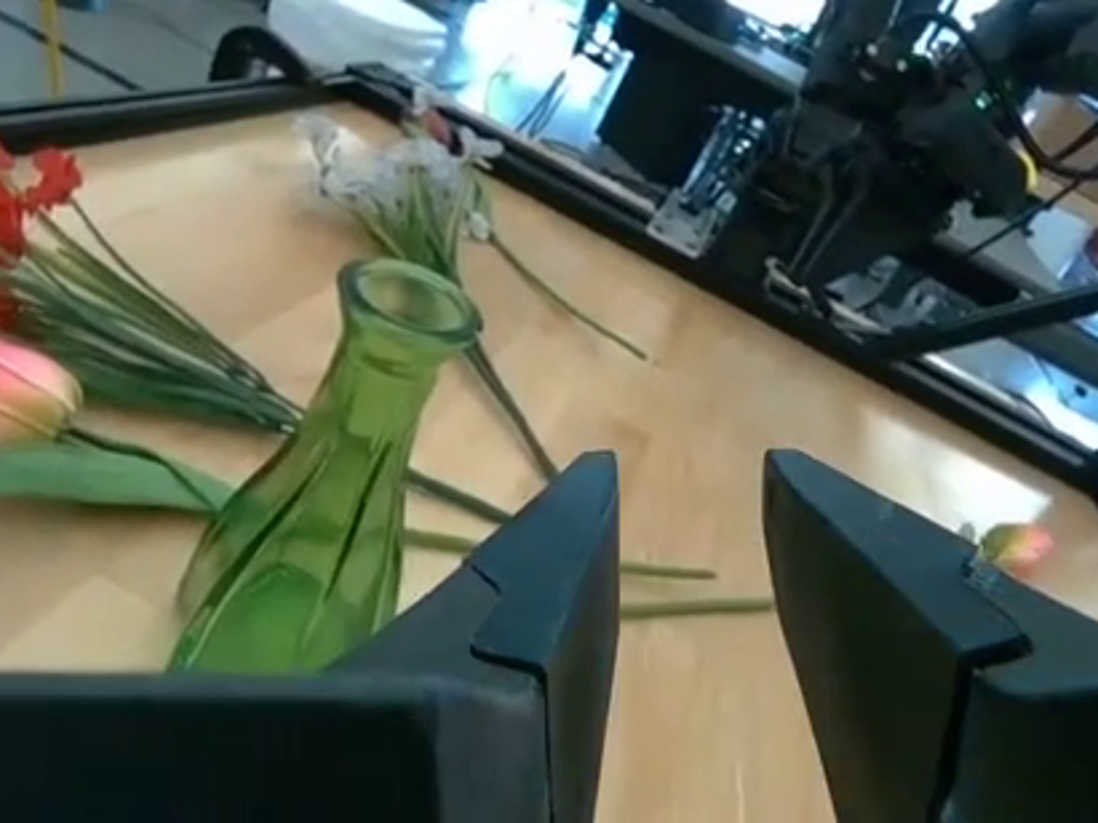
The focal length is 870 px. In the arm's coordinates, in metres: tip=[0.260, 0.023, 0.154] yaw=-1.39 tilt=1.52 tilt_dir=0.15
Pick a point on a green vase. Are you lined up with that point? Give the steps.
Green vase: at (287, 594)
Where the gripper would land if it went straight down: below the image
Gap right in the image ≈ -0.046 m
Gap up in the image ≈ 0.092 m
Image right, in the arm's axes = (cos(yaw), sin(yaw)) = (cos(-1.39), sin(-1.39)) = (0.180, -0.984)
Image up, in the arm's axes = (-sin(yaw), cos(yaw)) = (0.984, 0.180)
Move = gap right × image right + gap up × image up = -0.046 × (0.180, -0.984) + 0.092 × (0.984, 0.180) = (0.082, 0.062) m
Target = tip + move = (0.260, 0.023) + (0.082, 0.062) = (0.342, 0.085) m
Length of the move = √(0.082² + 0.062²) = 0.103 m
Lined up (within 0.02 m)? 0.103 ≥ 0.02, so no
